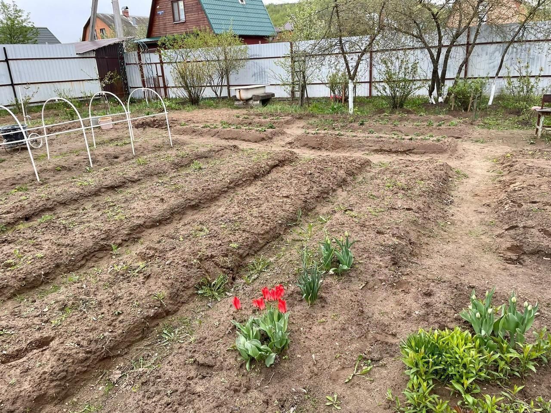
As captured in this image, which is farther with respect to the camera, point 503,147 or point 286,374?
point 503,147

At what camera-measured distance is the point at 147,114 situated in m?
12.3

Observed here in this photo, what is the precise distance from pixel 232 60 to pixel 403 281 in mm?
13463

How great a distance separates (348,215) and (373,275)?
1323mm

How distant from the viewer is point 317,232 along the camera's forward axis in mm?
4203

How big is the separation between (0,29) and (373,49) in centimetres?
2134

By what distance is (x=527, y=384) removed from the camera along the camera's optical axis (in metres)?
2.03

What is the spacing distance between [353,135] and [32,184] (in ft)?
20.9

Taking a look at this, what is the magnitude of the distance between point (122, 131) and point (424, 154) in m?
7.48

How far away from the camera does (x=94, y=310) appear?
3.00 metres

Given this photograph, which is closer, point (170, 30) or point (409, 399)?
point (409, 399)

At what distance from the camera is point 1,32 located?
21.5 metres

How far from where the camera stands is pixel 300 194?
511cm

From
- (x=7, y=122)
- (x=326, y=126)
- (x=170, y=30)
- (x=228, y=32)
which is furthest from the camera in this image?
(x=170, y=30)

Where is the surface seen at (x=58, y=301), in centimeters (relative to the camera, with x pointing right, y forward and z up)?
(-181, 316, -79)

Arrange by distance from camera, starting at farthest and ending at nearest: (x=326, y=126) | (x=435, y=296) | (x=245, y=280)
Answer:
(x=326, y=126), (x=245, y=280), (x=435, y=296)

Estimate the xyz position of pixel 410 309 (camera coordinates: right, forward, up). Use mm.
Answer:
(987, 2762, -752)

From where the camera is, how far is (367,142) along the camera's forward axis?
790 cm

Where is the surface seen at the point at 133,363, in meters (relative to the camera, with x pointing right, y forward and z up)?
(-0.98, 2.63, -1.09)

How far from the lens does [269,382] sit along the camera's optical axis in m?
2.23

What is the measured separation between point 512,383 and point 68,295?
3268 millimetres

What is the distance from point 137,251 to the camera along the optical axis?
390 centimetres

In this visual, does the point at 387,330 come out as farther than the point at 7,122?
No
